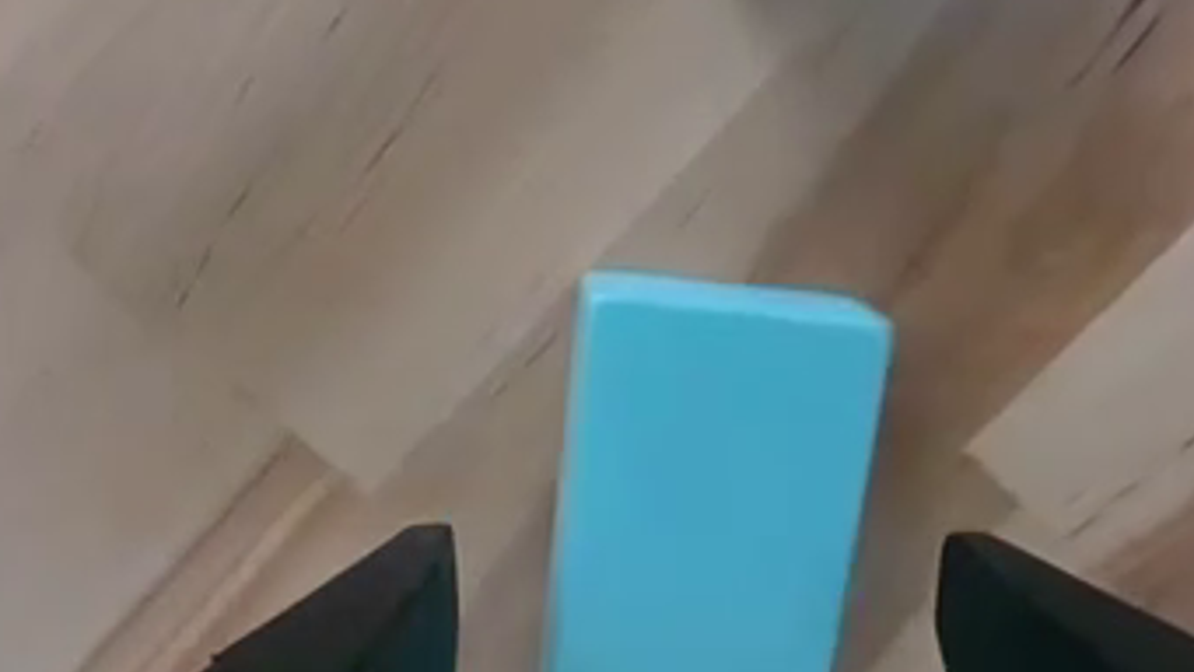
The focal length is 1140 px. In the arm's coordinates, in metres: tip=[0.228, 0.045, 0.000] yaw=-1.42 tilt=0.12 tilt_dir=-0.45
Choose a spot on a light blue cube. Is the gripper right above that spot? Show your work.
Light blue cube: at (726, 400)
Where the gripper would land: (732, 590)
Gap right in the picture ≈ -0.002 m
Gap up in the picture ≈ 0.020 m
Picture right, in the arm's axes = (cos(yaw), sin(yaw)) = (cos(-1.42), sin(-1.42)) = (0.150, -0.989)
Picture up, in the arm's axes = (-sin(yaw), cos(yaw)) = (0.989, 0.150)
Move = gap right * picture right + gap up * picture up = -0.002 * (0.150, -0.989) + 0.020 * (0.989, 0.150) = (0.019, 0.005) m
New position = tip + move = (0.228, 0.045) + (0.019, 0.005) = (0.247, 0.050) m
Length of the move = sqrt(0.019^2 + 0.005^2) = 0.01965 m
Lined up (within 0.02 m)? 0.01965 < 0.02, so yes
